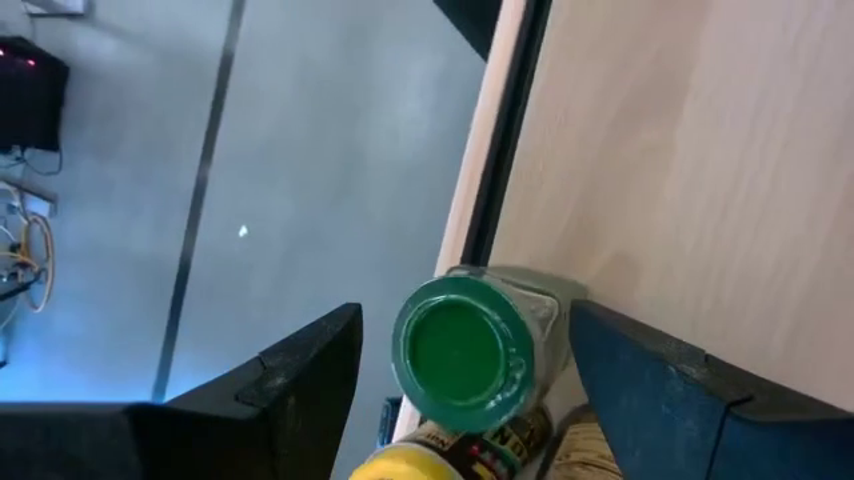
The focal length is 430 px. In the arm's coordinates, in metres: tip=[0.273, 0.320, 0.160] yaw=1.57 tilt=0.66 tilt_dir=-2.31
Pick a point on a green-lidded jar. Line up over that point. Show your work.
Green-lidded jar: pixel (459, 354)
Where the gripper would land: (484, 315)
Error right in the picture ≈ -0.008 m
Error up in the picture ≈ -0.011 m
Picture right, in the arm's axes = (cos(yaw), sin(yaw)) = (cos(1.57), sin(1.57)) = (0.001, 1.000)
Picture up, in the arm's axes = (-sin(yaw), cos(yaw)) = (-1.000, 0.001)
Move = error right · picture right + error up · picture up = -0.008 · (0.001, 1.000) + (-0.011) · (-1.000, 0.001) = (0.011, -0.008) m
Goal = tip + move = (0.273, 0.320) + (0.011, -0.008) = (0.284, 0.312) m
Distance to move = √(0.011² + (-0.008)²) = 0.014 m
Already lined up (within 0.02 m)? 0.014 < 0.02, so yes
